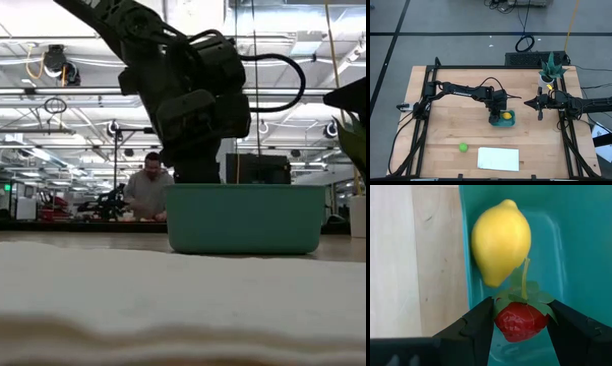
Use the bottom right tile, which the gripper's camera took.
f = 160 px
Please report the up or down distance, in the wrist camera image, between the gripper's pointing line and the yellow lemon @ x=500, y=240.
A. up 4.2 cm B. down 4.2 cm
A
What advance is still needed to bring the fingertips level with the yellow lemon @ x=500, y=240? I need it in centimeters.
0.8 cm
For the next grasp on the yellow lemon @ x=500, y=240, shift left or shift right?
A. right B. left
B
Can you tell me the distance from the gripper's fingers to the small red strawberry @ x=519, y=325?
A. 1.2 cm B. 3.1 cm C. 1.9 cm
B
